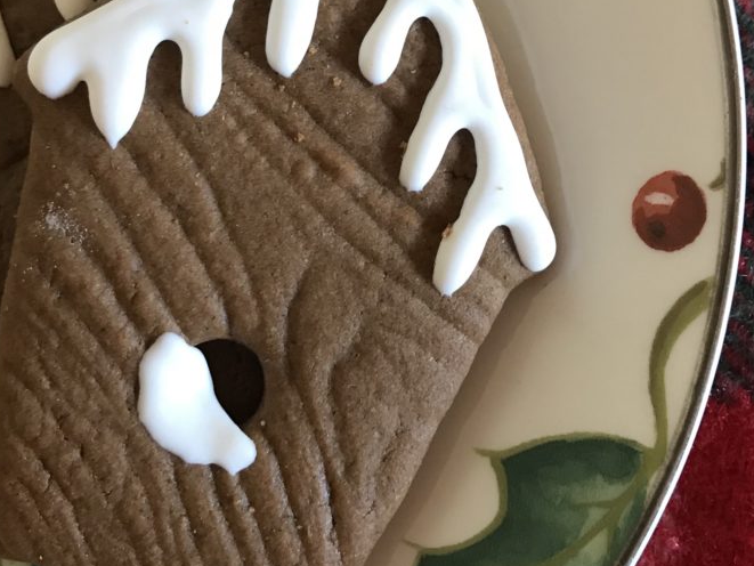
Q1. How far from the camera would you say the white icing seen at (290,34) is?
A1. 20.7 centimetres.

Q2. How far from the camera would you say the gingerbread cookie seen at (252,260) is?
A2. 21.0 centimetres.

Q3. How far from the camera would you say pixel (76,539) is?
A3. 21.4 centimetres.

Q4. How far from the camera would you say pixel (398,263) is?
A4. 21.3 centimetres.

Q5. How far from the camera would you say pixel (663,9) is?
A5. 21.4 centimetres.

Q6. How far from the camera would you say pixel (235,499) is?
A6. 21.4 centimetres.

